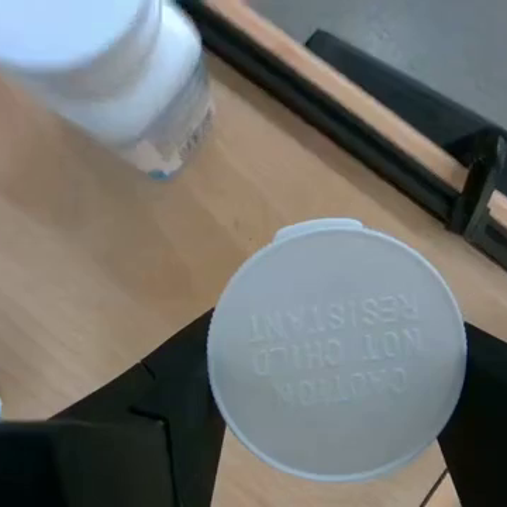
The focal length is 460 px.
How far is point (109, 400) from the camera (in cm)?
6.3
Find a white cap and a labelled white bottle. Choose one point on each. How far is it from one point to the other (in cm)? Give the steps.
White cap: at (337, 342), depth ≈ 8.0 cm
Labelled white bottle: at (102, 55), depth ≈ 9.6 cm
Difference in the image plane ≈ 7.4 cm
Depth difference = 9.6 - 8.0 = 1.6 cm
Total distance = √(difference in the image plane² + depth difference²) = √(7.4² + 1.6²) = 7.6 cm
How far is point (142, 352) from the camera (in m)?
0.172
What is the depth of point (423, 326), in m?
0.081
